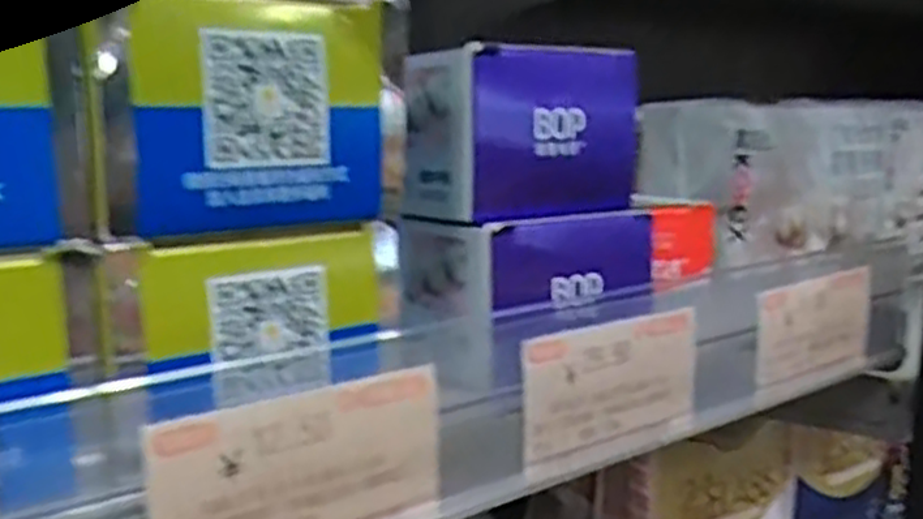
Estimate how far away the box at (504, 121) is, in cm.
21.2
